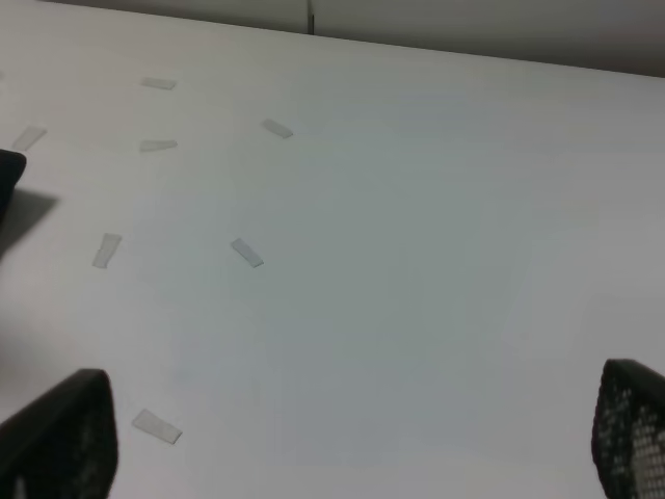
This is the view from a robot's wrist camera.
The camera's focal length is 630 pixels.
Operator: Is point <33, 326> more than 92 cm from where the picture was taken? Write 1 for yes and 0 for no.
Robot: 0
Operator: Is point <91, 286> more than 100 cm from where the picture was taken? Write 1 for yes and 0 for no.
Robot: 0
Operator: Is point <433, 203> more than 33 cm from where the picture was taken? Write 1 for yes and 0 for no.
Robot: 1
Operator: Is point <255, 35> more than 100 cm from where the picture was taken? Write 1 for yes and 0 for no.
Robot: 0
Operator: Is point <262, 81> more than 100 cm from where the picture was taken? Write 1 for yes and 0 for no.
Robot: 0
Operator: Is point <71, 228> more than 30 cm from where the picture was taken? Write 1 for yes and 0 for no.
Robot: 1
